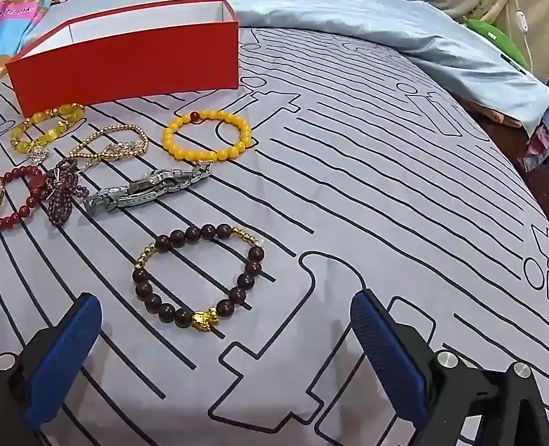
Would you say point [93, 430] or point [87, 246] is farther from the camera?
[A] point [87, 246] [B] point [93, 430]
[A] point [87, 246]
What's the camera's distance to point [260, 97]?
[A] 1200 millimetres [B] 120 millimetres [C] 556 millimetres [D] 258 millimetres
[D] 258 millimetres
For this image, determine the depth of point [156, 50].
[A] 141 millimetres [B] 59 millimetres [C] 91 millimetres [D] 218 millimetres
[D] 218 millimetres
